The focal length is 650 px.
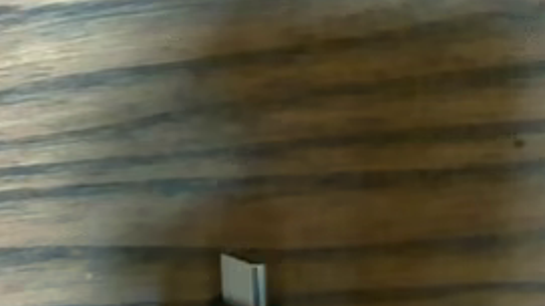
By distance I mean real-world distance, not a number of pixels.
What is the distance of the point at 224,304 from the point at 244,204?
0.050ft

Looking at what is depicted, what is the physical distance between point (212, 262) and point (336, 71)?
0.106 ft

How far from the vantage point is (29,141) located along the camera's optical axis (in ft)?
0.31

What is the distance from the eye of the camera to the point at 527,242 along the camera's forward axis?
0.288 feet

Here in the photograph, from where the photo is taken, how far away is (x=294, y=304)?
94 millimetres

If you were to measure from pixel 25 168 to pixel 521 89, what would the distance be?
0.07 m

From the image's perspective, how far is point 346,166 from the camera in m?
0.09

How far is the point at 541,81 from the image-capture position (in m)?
0.08

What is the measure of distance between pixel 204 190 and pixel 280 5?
0.03 meters

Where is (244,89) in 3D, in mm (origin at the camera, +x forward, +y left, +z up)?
(88, 4, 8)

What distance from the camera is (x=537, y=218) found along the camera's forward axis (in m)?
0.09

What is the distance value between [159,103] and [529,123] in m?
0.05

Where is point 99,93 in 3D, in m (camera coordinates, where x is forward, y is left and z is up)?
(0.091, 0.024, 0.008)

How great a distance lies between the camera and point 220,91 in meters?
0.09

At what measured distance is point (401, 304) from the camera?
3.61 inches

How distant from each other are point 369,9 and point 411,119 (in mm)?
15

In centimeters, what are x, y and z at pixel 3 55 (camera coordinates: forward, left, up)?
(9.2, 3.7, 1.4)

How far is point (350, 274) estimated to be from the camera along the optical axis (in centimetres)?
9.2
